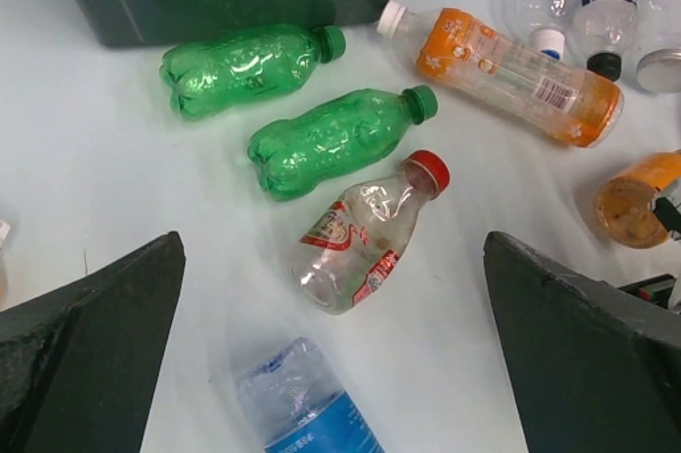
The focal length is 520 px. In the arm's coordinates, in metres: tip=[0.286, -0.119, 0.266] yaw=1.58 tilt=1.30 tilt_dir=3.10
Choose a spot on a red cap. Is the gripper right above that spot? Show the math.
Red cap: at (427, 159)
Going straight down, the gripper lands at: (283, 345)
Error right in the image ≈ 0.108 m
Error up in the image ≈ 0.140 m
Image right, in the arm's axes = (cos(yaw), sin(yaw)) = (cos(1.58), sin(1.58)) = (-0.009, 1.000)
Image up, in the arm's axes = (-sin(yaw), cos(yaw)) = (-1.000, -0.009)
Move = error right × image right + error up × image up = 0.108 × (-0.009, 1.000) + 0.140 × (-1.000, -0.009) = (-0.141, 0.107) m
Goal = tip + move = (0.286, -0.119) + (-0.141, 0.107) = (0.145, -0.012) m
Distance to move = √((-0.141)² + 0.107²) = 0.177 m
Lined up (within 0.02 m)? 0.177 ≥ 0.02, so no
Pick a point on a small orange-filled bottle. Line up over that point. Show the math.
Small orange-filled bottle: at (627, 196)
Going straight down, the gripper lands at: (283, 345)
Error right in the image ≈ 0.269 m
Error up in the image ≈ 0.111 m
Image right, in the arm's axes = (cos(yaw), sin(yaw)) = (cos(1.58), sin(1.58)) = (-0.009, 1.000)
Image up, in the arm's axes = (-sin(yaw), cos(yaw)) = (-1.000, -0.009)
Move = error right × image right + error up × image up = 0.269 × (-0.009, 1.000) + 0.111 × (-1.000, -0.009) = (-0.113, 0.268) m
Goal = tip + move = (0.286, -0.119) + (-0.113, 0.268) = (0.173, 0.149) m
Distance to move = √((-0.113)² + 0.268²) = 0.291 m
Lined up already (within 0.02 m)? 0.291 ≥ 0.02, so no
